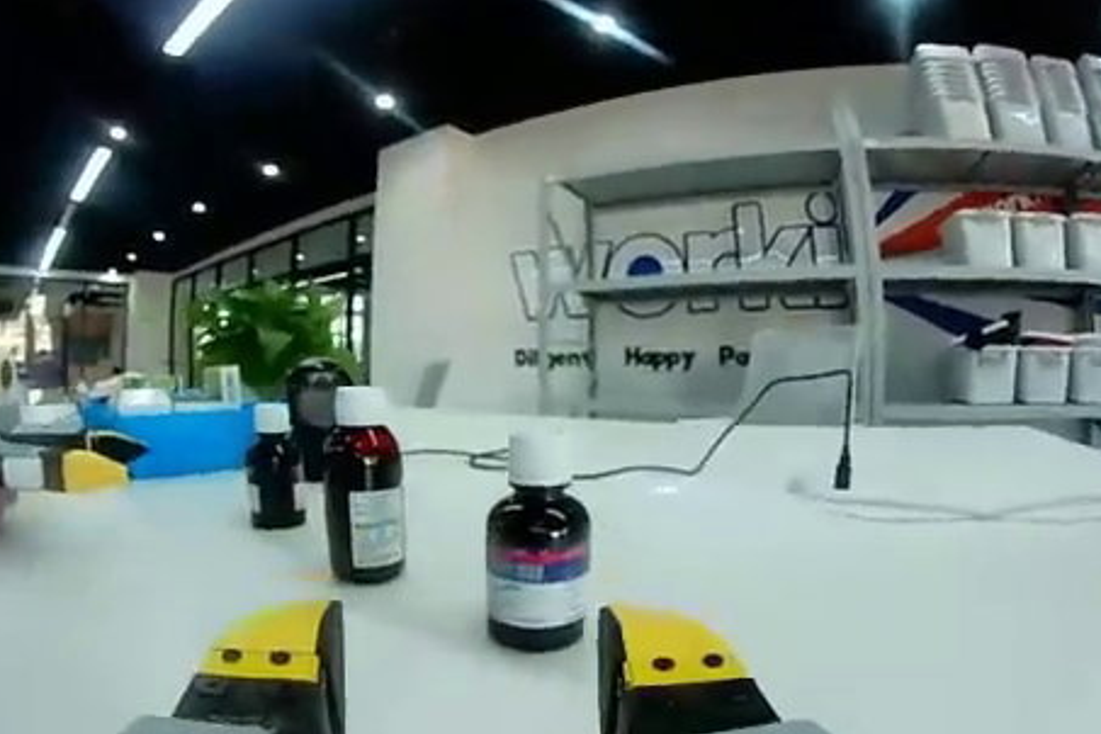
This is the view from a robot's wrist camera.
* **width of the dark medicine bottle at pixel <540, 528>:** 0.04 m
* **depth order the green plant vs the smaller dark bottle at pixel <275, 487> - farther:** the green plant
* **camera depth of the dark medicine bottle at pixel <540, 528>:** 0.20 m
